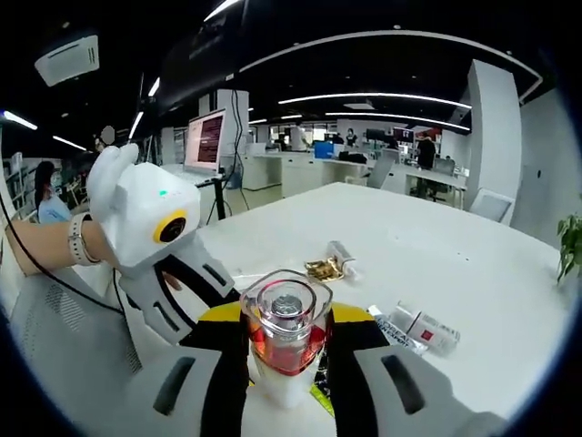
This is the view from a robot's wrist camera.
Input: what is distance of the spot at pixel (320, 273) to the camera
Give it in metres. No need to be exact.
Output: 0.35 metres
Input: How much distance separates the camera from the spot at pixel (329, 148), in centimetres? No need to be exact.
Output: 264 centimetres
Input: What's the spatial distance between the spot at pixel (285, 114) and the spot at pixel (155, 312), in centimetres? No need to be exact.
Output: 548 centimetres
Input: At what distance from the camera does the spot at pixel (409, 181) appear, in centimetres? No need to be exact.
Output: 214 centimetres
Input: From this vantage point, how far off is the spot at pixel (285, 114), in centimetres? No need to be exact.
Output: 473 centimetres
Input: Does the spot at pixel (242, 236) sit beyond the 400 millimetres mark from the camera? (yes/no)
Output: Yes
